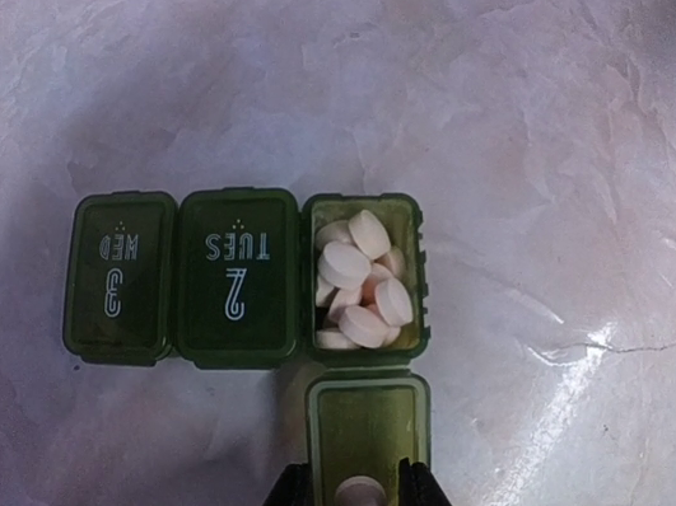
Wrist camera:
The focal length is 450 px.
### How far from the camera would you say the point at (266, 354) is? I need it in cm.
Its depth is about 9.5 cm.

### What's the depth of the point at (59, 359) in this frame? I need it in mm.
Roughly 116 mm from the viewpoint.

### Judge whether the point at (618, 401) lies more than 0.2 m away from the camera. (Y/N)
N

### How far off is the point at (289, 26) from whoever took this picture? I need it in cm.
Its depth is about 14.8 cm.

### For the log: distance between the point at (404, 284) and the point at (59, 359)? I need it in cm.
About 10.4 cm.

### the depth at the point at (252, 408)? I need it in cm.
I'd estimate 11.4 cm.

